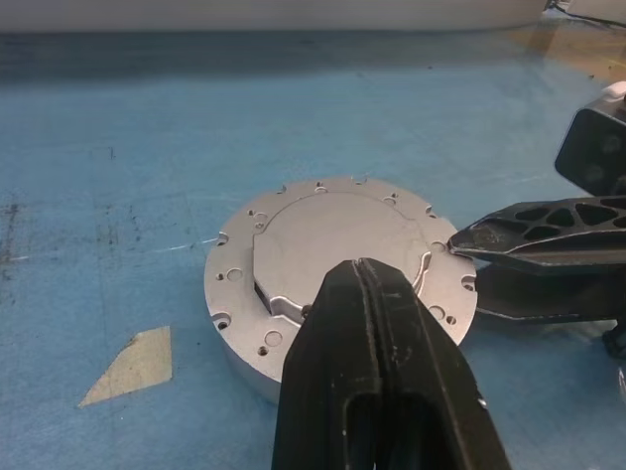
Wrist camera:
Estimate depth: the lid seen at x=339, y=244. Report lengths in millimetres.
The lid seen at x=339, y=244 is at a depth of 140 millimetres.
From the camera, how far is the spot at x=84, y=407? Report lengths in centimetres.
The estimated depth of the spot at x=84, y=407 from the camera is 12.5 centimetres.
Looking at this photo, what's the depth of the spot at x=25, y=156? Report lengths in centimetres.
The z-distance from the camera to the spot at x=25, y=156 is 22.9 centimetres.
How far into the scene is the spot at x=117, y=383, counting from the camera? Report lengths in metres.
The depth of the spot at x=117, y=383 is 0.133 metres.
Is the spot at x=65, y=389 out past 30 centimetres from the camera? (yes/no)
No
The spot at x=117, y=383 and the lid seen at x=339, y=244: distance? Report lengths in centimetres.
Taking depth into account, the spot at x=117, y=383 and the lid seen at x=339, y=244 are 9.0 centimetres apart.
